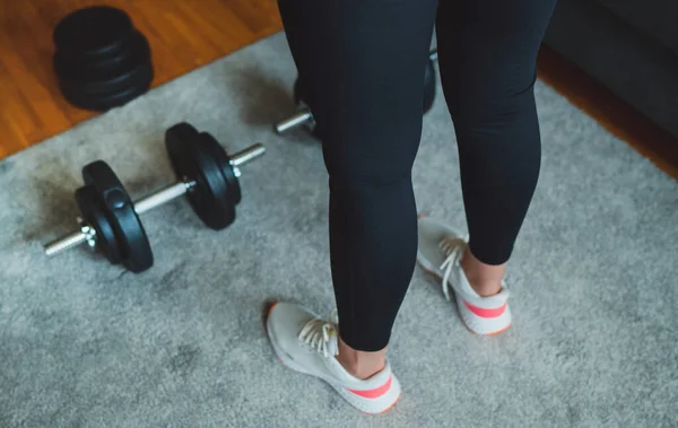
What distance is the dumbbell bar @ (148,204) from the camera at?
Around 1.55 m.
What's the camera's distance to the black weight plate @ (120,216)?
Around 1.47 m.
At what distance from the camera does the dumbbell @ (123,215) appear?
Around 1.47 m.
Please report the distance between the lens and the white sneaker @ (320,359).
Around 1.40 m.
